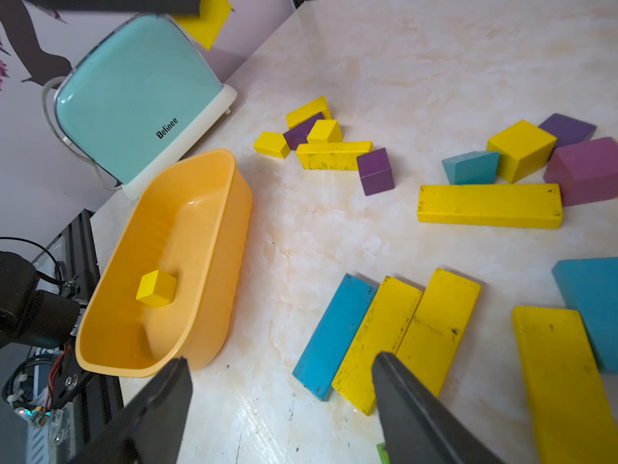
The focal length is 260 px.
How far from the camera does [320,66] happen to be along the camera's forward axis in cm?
44.6

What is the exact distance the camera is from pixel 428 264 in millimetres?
230

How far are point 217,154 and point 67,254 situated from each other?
421mm

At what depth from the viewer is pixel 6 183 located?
1.468ft

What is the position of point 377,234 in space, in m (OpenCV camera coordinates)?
(0.064, 0.001, 0.259)

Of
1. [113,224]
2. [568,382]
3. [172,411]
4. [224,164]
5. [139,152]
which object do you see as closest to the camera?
[172,411]

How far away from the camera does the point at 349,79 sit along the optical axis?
1.301 ft

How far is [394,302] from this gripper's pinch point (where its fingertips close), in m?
0.136

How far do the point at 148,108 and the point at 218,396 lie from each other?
0.412 m

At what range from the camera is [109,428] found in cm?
5.9

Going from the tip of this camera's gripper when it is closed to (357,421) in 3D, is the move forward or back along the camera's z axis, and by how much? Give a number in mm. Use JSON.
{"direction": "forward", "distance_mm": 98}

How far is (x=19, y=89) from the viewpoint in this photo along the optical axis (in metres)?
0.401

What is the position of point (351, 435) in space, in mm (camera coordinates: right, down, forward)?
(28, 133, 192)

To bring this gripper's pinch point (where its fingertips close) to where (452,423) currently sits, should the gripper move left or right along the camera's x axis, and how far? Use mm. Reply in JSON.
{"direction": "right", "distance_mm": 43}

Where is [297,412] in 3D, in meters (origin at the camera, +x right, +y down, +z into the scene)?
(-0.011, 0.132, 0.209)

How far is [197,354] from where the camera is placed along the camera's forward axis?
221mm

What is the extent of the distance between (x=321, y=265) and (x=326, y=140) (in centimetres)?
14.0

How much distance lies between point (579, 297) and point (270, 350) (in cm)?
21.8

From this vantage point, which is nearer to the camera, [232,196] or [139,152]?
[232,196]

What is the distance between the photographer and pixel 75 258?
44.9 cm

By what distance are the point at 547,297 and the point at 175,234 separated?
39.8cm

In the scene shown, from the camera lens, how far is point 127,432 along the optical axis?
5.9cm

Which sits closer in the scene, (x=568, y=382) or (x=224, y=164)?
(x=568, y=382)

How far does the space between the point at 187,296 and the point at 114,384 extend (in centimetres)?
12.2

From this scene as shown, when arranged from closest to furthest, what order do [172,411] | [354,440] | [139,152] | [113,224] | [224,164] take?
[172,411], [354,440], [224,164], [139,152], [113,224]

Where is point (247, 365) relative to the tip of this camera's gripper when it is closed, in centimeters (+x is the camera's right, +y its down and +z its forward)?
(-4.9, 6.8, 14.4)

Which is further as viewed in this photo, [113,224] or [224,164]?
[113,224]
